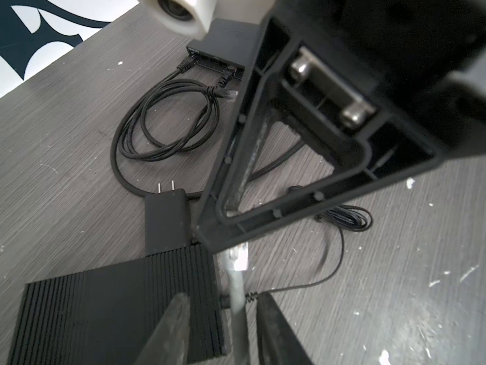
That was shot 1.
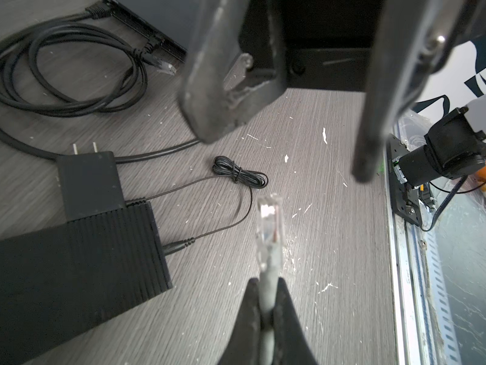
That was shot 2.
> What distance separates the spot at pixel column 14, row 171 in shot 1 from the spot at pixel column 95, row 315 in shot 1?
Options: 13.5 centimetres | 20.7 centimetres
20.7 centimetres
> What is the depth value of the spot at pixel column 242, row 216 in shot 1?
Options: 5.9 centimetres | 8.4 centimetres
8.4 centimetres
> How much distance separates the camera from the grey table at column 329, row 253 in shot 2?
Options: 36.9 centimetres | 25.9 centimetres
25.9 centimetres
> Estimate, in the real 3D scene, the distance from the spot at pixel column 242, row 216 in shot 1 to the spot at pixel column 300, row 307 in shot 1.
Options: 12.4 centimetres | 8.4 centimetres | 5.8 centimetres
12.4 centimetres
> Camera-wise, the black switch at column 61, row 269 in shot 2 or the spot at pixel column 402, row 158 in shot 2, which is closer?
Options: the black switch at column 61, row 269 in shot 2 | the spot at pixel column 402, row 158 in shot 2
the black switch at column 61, row 269 in shot 2
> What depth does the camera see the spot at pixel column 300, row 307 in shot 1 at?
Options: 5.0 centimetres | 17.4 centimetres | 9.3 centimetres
17.4 centimetres
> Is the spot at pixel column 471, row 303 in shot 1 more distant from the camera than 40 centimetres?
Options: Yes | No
No
